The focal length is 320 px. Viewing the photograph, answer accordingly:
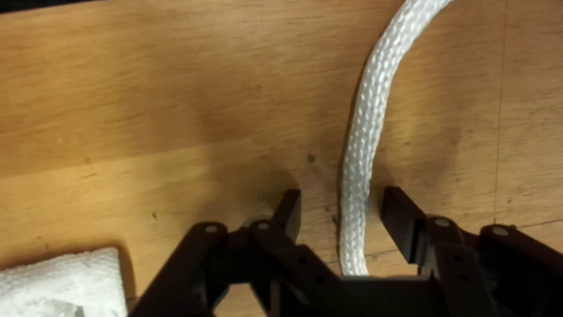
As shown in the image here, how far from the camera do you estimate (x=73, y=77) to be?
0.139m

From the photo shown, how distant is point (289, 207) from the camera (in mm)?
140

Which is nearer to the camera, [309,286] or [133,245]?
[309,286]

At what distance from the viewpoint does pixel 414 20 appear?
0.141 m

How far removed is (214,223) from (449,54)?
0.426 feet

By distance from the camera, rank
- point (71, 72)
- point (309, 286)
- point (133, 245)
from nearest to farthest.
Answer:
point (309, 286), point (71, 72), point (133, 245)

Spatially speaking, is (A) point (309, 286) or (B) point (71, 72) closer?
(A) point (309, 286)

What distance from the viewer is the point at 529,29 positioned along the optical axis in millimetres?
150

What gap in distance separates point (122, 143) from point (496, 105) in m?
0.181

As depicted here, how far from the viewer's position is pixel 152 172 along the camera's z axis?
15.4 centimetres

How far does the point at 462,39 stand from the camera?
0.149m

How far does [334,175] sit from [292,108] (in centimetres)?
4.0

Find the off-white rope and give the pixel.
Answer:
[367, 123]

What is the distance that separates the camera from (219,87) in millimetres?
145

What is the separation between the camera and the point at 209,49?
0.460 feet

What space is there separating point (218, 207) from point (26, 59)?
0.103m

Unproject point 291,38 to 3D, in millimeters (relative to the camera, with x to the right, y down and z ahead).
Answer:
(4, -54, 142)

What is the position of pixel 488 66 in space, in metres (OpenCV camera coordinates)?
(0.098, -0.045, 0.154)
